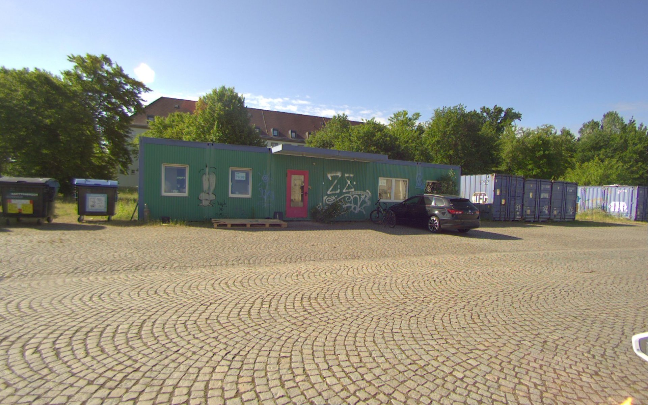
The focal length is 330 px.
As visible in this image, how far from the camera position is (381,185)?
17.8 m

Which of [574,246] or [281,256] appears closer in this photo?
[281,256]

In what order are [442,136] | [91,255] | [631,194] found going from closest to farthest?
[91,255] < [631,194] < [442,136]

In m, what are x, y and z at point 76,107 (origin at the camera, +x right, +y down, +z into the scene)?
(-23.73, -8.89, 31.51)

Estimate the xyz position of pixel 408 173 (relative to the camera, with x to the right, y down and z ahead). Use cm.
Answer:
(424, -156, 1721)

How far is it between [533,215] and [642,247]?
10.8 metres

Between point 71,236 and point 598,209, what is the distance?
108 feet

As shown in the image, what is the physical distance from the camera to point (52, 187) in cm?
1085

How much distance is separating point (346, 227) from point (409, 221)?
13.4ft

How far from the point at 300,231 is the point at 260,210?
4022 mm

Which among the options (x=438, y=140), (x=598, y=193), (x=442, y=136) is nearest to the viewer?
(x=598, y=193)

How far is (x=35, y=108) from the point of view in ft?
99.9

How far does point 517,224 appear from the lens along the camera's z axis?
53.0 feet

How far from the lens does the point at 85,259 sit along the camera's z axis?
20.5ft

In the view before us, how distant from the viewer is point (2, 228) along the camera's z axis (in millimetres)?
8719

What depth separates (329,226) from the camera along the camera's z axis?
12.0m

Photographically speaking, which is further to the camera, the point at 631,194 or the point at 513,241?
the point at 631,194

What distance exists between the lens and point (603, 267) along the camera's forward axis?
693 centimetres

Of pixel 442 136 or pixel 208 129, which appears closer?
pixel 208 129

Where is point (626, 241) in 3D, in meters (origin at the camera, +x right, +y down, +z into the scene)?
(11.03, 1.28, 12.23)

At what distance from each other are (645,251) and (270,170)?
12655 mm

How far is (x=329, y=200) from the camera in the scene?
1497 centimetres

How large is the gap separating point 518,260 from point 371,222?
6.71 m
